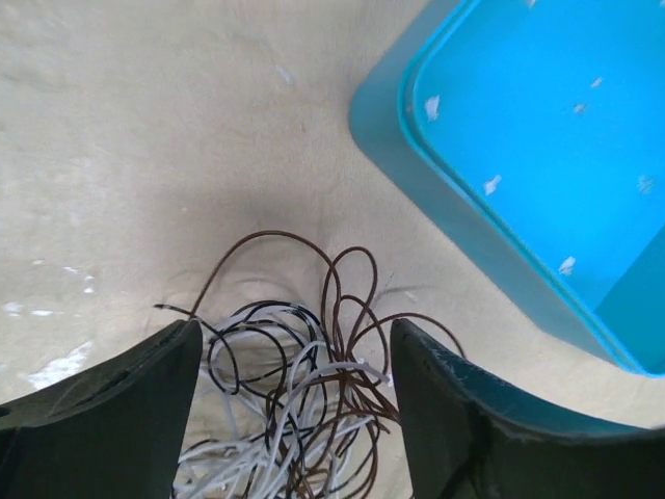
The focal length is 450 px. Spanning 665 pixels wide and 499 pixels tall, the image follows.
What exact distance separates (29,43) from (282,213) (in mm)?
116

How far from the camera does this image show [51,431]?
0.062 meters

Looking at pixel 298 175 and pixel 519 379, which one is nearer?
pixel 298 175

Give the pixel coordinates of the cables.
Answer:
[317, 386]

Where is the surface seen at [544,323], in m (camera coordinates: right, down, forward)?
(0.111, 0.039, 0.236)

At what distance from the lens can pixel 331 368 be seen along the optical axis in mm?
218

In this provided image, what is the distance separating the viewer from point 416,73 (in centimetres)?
14.5

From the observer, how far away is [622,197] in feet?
0.816

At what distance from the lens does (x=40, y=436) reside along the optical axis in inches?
2.33

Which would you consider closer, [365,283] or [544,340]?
[365,283]

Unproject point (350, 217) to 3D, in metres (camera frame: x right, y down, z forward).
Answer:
(0.008, -0.015, 0.210)

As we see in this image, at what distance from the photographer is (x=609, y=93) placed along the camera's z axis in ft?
0.768

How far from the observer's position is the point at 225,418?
0.693 feet

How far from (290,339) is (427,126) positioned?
0.389 feet

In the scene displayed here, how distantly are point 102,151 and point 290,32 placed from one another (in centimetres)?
9.1

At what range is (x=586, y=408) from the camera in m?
0.275
